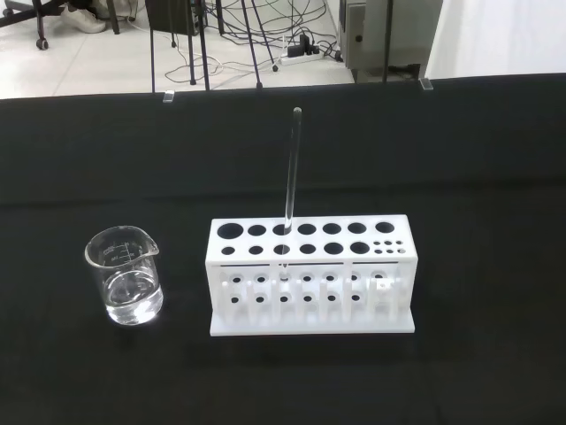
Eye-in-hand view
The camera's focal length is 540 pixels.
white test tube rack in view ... Yes.
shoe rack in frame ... No.
